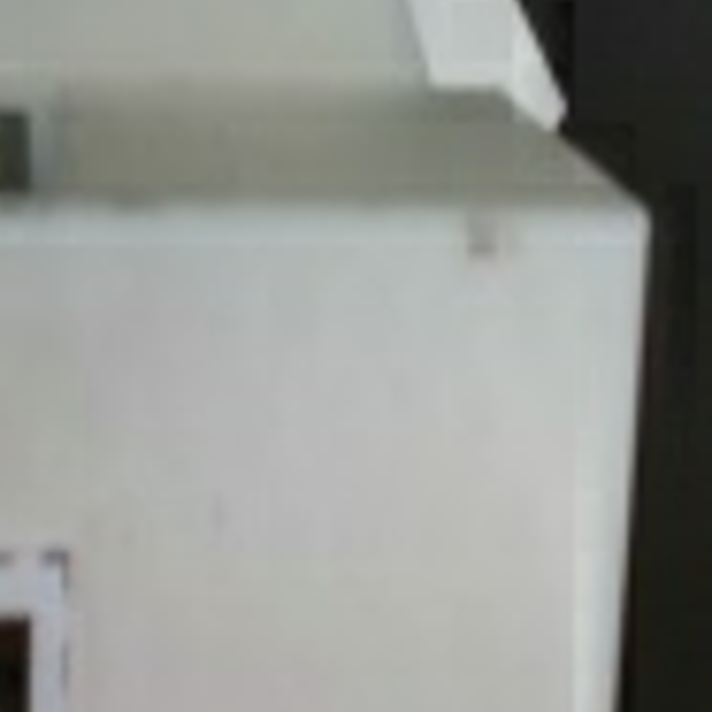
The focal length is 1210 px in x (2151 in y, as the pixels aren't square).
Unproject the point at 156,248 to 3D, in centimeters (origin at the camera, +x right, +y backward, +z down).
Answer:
(-1.5, -9.1, -0.5)

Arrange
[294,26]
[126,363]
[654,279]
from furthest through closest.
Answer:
[654,279], [294,26], [126,363]

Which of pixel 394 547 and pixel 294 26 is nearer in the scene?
pixel 394 547

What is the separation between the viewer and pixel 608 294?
0.103 metres

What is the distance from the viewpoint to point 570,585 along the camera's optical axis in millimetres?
106

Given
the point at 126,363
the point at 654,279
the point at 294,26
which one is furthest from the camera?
the point at 654,279

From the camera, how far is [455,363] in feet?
0.328

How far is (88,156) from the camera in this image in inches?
3.95

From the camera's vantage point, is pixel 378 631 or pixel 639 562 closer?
pixel 378 631

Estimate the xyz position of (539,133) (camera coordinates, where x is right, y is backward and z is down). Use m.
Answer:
(0.018, -0.118, -0.012)

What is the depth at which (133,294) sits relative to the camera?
9.1 centimetres

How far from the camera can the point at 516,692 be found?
10.7 cm

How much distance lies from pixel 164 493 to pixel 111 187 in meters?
0.014

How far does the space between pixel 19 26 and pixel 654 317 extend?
214 mm

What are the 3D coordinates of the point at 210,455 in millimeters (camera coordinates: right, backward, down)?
(-11, -95, 4)

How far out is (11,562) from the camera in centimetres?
9.2

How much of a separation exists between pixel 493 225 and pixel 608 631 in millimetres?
24

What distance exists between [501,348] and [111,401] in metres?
0.032

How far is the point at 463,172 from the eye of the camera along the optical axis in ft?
0.349

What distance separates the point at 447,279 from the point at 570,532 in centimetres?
1.7

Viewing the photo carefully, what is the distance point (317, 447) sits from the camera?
9.8 cm
